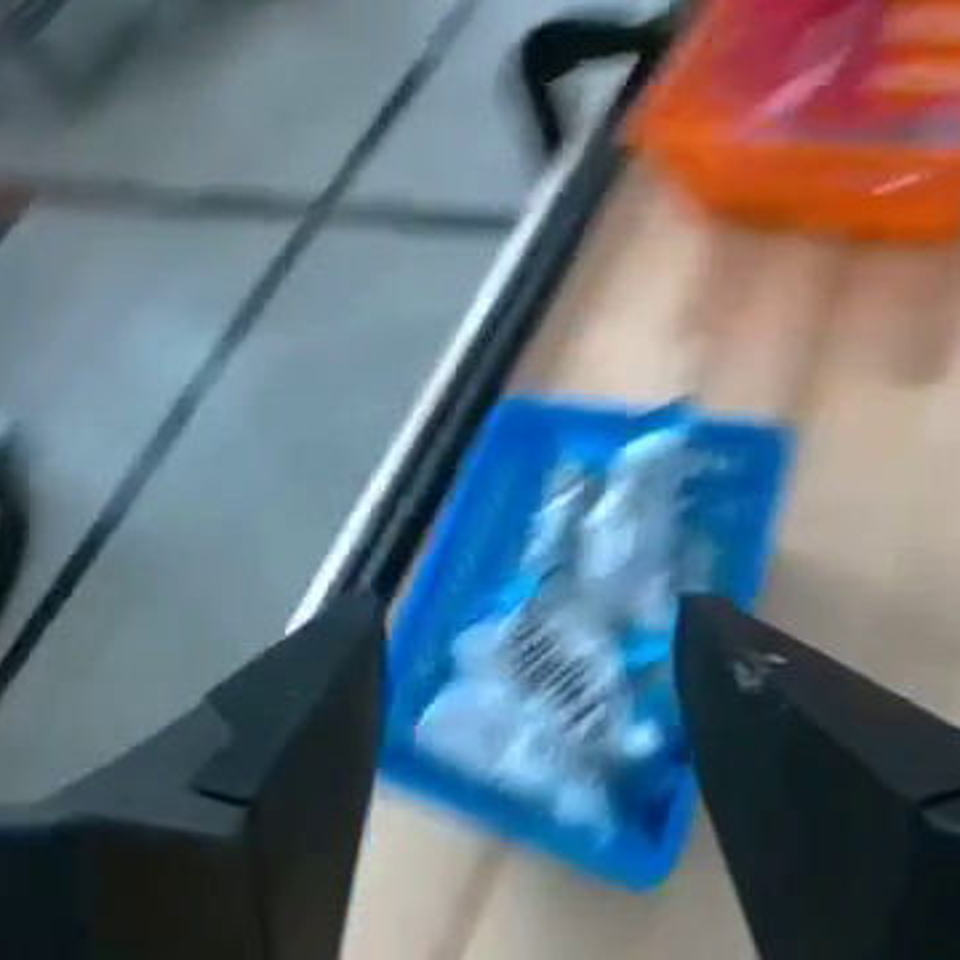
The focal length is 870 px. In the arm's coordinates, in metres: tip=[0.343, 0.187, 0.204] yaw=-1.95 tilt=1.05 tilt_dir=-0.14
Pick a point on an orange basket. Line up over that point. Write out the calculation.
Orange basket: at (878, 188)
Where the gripper would land: (765, 936)
Offset right in the picture ≈ 0.107 m
Offset up in the picture ≈ 0.266 m
Picture right, in the arm's axes = (cos(yaw), sin(yaw)) = (cos(-1.95), sin(-1.95)) = (-0.370, -0.929)
Picture up, in the arm's axes = (-sin(yaw), cos(yaw)) = (0.929, -0.370)
Move = offset right * picture right + offset up * picture up = 0.107 * (-0.370, -0.929) + 0.266 * (0.929, -0.370) = (0.208, -0.198) m
Goal = tip + move = (0.343, 0.187) + (0.208, -0.198) = (0.551, -0.011) m
Distance to move = sqrt(0.208^2 + (-0.198)^2) = 0.287 m
Lined up before moving (within 0.02 m)? 0.287 >= 0.02, so no
